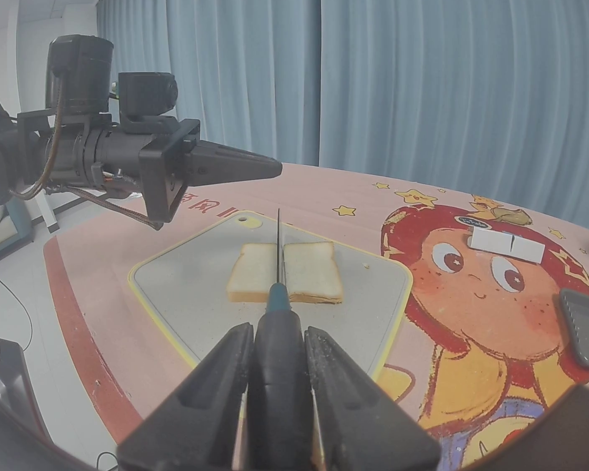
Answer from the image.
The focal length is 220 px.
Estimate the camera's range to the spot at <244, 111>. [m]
1.140 m
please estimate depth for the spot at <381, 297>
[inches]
7.3 in
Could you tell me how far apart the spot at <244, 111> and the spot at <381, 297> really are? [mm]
1293 mm
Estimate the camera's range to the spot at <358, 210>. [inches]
13.3 in
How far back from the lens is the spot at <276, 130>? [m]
1.081 m
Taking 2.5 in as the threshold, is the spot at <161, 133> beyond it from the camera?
yes
